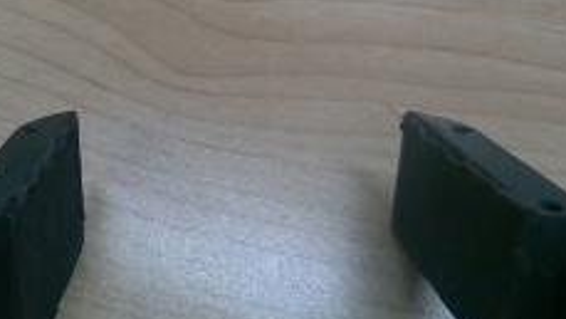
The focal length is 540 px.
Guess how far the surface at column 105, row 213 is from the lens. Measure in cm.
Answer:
11 cm
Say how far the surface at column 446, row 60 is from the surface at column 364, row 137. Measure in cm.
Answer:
3 cm
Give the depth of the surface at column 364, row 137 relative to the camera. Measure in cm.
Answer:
12 cm
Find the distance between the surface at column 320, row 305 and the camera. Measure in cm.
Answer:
11 cm
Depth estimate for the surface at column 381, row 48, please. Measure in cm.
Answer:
14 cm
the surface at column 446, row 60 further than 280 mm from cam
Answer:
No
